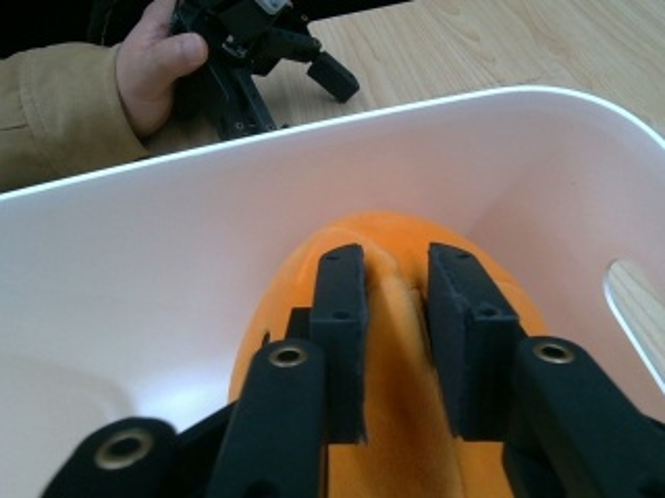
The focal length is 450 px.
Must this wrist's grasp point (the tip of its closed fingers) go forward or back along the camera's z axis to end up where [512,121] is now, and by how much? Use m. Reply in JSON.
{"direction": "forward", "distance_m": 0.034}

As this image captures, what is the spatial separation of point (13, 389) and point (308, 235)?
14.8 centimetres

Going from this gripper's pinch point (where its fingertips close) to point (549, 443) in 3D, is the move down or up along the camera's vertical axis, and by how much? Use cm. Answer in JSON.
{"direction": "down", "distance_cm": 1.9}

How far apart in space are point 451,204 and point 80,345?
17.3 centimetres

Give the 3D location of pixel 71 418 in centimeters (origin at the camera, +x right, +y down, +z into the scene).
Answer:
(-12.8, 8.4, 22.8)

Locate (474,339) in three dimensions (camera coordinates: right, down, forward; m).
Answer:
(0.023, 0.015, 0.073)

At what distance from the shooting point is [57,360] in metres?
0.208

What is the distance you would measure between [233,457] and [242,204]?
0.381 ft

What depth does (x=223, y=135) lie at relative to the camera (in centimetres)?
29.5

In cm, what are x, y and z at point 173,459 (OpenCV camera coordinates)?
(-1.9, 2.6, 5.6)

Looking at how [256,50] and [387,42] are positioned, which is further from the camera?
[387,42]

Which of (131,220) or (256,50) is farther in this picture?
(256,50)

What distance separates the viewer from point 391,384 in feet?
0.292

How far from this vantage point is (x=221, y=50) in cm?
28.9

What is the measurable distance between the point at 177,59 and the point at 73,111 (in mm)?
81

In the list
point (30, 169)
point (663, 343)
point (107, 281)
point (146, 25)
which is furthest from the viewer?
point (30, 169)

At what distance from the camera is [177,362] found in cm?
23.2

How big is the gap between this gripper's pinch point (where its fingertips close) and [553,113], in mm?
80

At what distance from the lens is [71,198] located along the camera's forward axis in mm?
143

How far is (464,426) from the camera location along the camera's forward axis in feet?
0.252

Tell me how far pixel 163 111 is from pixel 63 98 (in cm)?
6.0

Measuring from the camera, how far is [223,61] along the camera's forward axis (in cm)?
29.2

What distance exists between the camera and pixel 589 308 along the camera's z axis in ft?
0.544

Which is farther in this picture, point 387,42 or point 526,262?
point 387,42

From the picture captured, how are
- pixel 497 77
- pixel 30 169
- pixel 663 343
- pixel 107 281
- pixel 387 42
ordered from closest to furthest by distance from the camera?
pixel 107 281 → pixel 663 343 → pixel 30 169 → pixel 497 77 → pixel 387 42

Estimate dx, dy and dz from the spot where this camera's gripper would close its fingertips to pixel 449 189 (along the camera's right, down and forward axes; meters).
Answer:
(0.030, -0.029, 0.058)

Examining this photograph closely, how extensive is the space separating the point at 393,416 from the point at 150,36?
0.291m
